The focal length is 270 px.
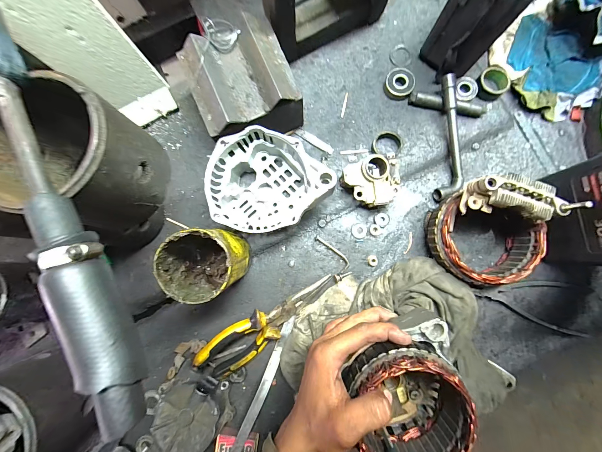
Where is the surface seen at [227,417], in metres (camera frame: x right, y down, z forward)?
(-0.093, 0.243, 0.337)

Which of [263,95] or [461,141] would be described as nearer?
[263,95]

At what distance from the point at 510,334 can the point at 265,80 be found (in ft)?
1.436

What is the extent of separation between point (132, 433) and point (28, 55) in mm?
555

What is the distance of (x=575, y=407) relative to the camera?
3.548 ft

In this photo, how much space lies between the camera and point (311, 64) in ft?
1.297

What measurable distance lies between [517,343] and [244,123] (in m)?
0.437

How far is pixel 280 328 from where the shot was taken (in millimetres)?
365

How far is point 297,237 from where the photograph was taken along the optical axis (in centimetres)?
37.3

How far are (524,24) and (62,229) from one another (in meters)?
0.587

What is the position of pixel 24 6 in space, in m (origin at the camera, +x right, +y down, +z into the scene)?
(-0.355, -0.283, 0.343)

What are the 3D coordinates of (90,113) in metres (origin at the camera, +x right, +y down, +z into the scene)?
(-0.121, -0.064, 0.153)

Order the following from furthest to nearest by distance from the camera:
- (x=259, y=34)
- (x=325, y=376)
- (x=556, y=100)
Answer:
1. (x=556, y=100)
2. (x=259, y=34)
3. (x=325, y=376)

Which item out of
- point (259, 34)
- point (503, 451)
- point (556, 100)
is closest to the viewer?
point (259, 34)

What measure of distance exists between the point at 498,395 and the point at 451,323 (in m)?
0.111

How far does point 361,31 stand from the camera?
1.302 feet

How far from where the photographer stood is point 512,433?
1.100 m

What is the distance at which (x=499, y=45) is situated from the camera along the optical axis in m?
0.383

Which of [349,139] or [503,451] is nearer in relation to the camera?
[349,139]

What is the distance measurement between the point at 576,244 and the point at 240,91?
0.417 meters

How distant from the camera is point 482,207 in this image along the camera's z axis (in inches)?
10.99

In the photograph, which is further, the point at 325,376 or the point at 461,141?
the point at 461,141

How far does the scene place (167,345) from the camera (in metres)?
0.382
